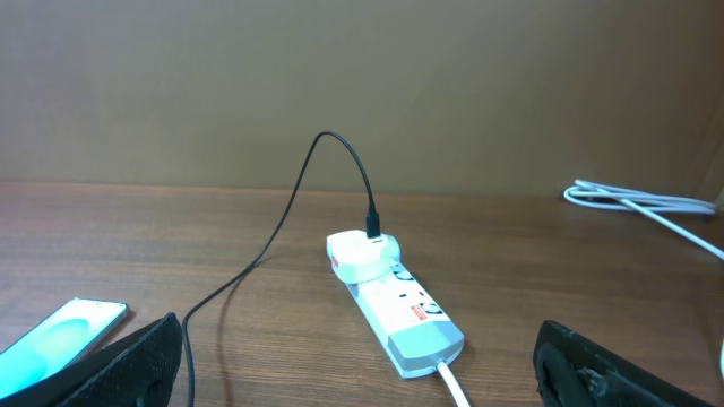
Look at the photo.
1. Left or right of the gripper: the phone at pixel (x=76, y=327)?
Pretty sure it's left.
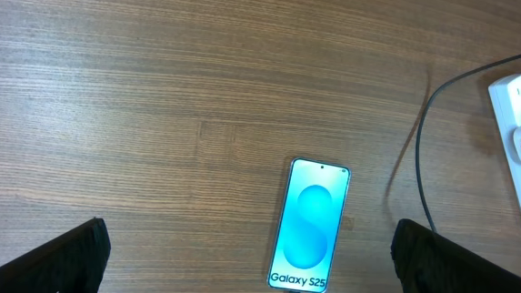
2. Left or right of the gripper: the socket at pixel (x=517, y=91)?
Pretty sure it's right.
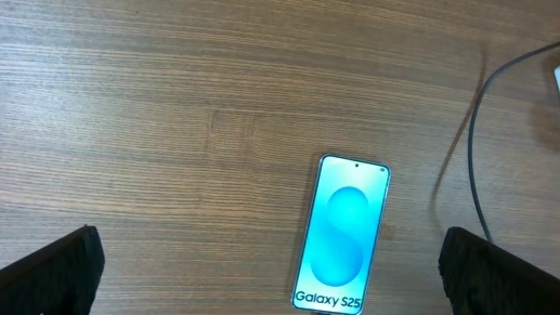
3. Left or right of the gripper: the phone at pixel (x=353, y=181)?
Pretty sure it's right.
